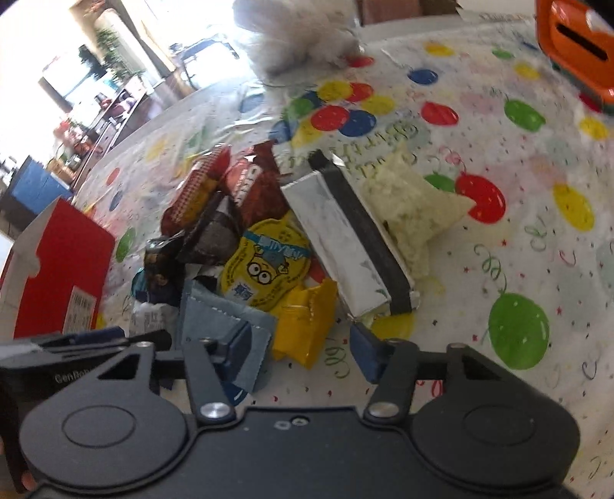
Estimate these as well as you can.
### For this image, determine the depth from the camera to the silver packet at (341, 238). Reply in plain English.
The range from the camera to the silver packet at (341, 238) is 17.4 centimetres.

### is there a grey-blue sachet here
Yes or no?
Yes

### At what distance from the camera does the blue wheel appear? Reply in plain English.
I can't spot any blue wheel.

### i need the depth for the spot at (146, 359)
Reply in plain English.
In camera coordinates, the spot at (146, 359) has a depth of 7.4 centimetres.

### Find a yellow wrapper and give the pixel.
(302, 326)

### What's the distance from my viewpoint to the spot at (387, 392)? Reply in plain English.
The depth of the spot at (387, 392) is 6.3 centimetres.

